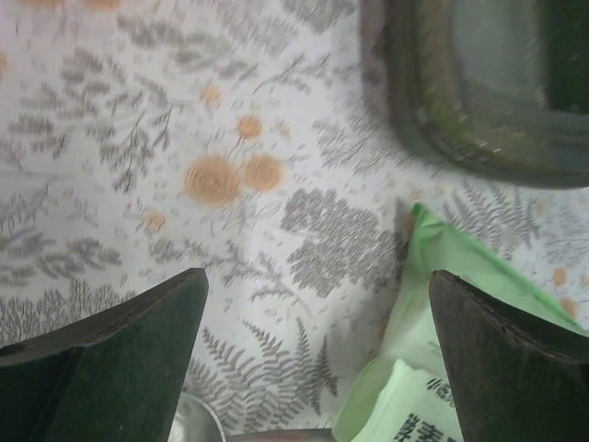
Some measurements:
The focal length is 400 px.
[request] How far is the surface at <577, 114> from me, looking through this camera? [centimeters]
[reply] 39.8 centimeters.
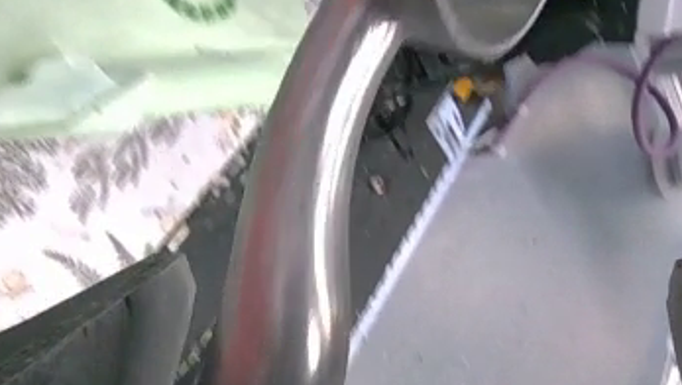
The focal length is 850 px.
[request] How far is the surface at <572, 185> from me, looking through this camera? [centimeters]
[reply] 68.2 centimeters.
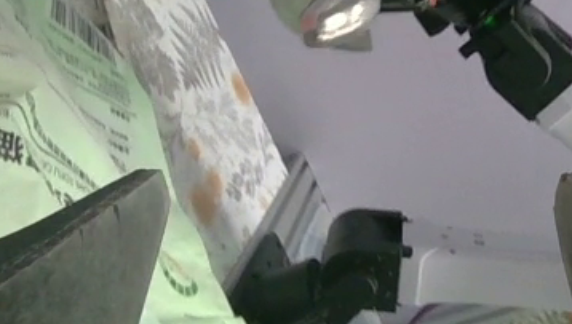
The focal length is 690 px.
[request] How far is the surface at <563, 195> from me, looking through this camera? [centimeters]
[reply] 14.0 centimeters.
